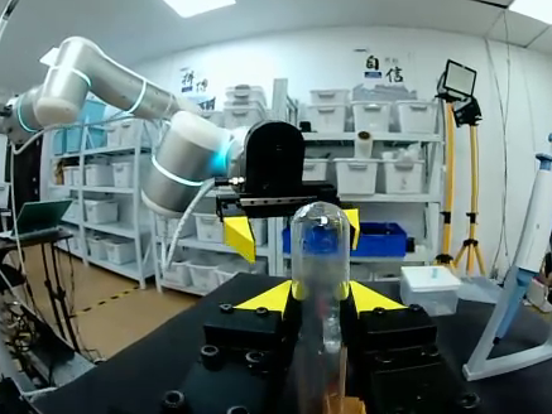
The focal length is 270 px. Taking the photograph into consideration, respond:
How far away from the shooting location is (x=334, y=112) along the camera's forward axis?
71.55 inches

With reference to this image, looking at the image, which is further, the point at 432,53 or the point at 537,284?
the point at 432,53

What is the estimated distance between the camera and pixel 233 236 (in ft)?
0.72

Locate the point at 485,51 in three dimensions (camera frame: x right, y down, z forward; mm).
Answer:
(2042, -1573, 1702)

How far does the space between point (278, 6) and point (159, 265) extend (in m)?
2.62

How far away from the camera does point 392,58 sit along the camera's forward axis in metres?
2.04

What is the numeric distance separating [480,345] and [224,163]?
18.38 inches

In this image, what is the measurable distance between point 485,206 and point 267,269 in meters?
2.01

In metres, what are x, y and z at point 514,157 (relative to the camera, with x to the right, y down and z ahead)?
(2.221, -0.441, 1.726)

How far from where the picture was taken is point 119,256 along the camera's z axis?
99.87 inches

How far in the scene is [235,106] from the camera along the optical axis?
2.00 meters

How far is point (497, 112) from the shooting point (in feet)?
5.70

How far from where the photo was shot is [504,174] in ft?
5.74

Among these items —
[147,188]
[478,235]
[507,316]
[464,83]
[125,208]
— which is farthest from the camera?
[125,208]

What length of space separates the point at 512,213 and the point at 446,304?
2.32 m

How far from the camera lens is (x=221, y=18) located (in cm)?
214.3

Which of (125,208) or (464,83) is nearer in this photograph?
(464,83)

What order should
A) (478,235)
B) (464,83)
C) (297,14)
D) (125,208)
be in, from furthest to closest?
(125,208) > (297,14) > (478,235) > (464,83)

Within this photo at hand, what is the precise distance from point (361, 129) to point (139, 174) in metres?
2.03

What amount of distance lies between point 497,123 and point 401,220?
1.35 meters

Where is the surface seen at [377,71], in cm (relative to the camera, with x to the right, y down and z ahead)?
(89.2, -125.0, 208.8)

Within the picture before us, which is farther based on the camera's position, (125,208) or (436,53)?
(125,208)

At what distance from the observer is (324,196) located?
30.3 cm
